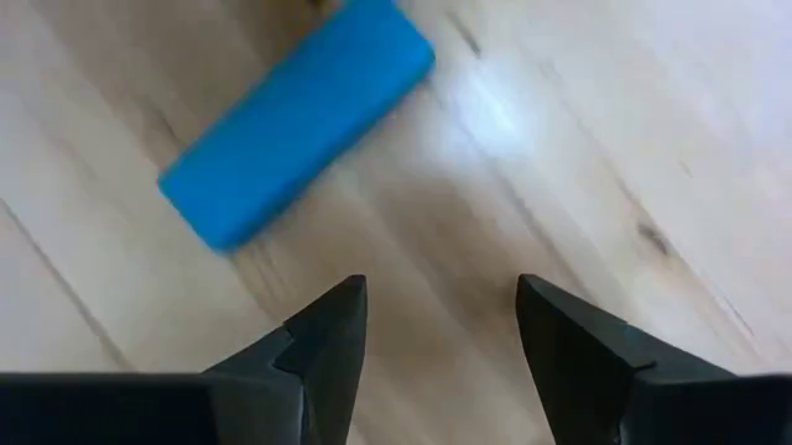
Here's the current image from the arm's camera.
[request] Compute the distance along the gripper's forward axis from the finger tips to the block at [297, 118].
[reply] 1.2 cm
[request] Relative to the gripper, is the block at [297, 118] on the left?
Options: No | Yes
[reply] Yes
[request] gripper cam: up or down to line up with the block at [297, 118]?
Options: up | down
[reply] up
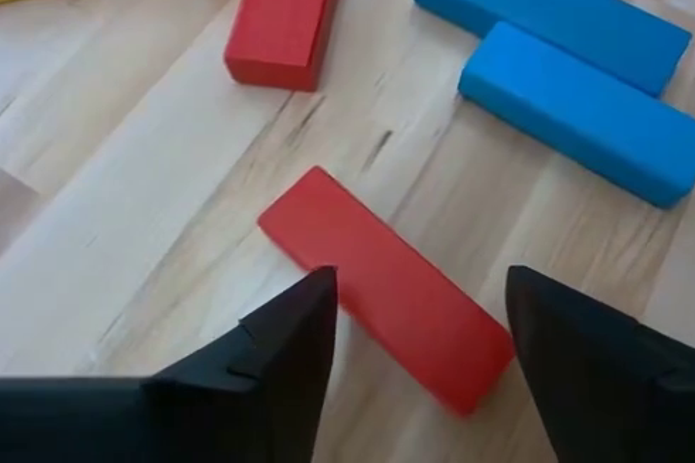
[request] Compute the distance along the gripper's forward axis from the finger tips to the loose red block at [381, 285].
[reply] 1.5 cm
